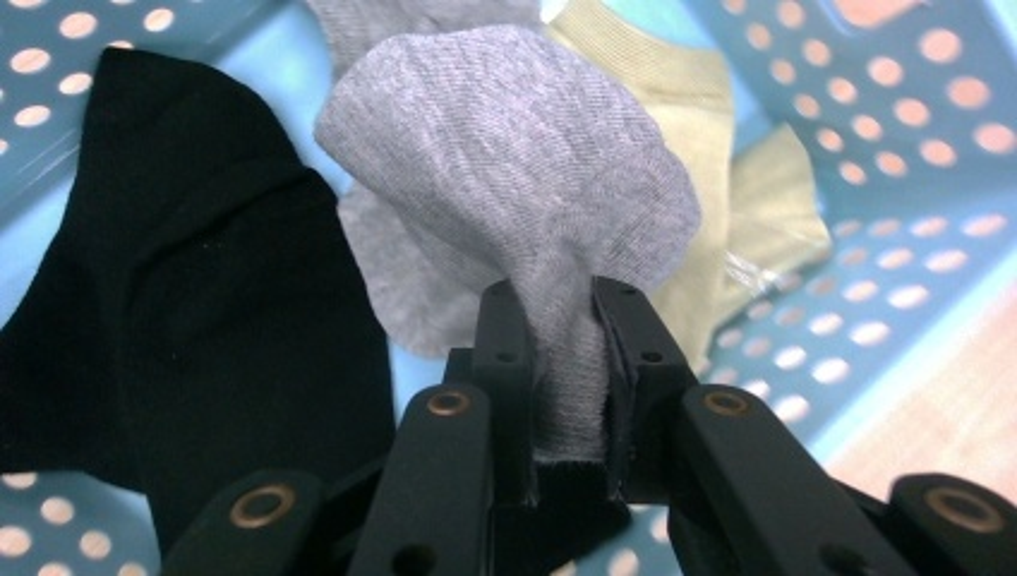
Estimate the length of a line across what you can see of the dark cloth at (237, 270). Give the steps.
True size ≈ 12.7 cm
Edge pixels: (151, 507), (286, 138)
Size in pixels = sqrt((286 - 151)^2 + (507 - 138)^2) = 393 px
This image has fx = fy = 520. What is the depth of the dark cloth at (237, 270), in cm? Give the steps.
Depth = focal length * true size / size in pixels = 520 * 12.7 / 393 = 16.8 cm
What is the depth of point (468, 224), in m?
0.102
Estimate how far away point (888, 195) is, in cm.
17.7
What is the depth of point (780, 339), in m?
0.163
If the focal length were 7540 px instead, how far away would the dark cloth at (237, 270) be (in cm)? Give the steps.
Depth = focal length * true size / size in pixels = 7540 * 12.7 / 393 = 243.7 cm
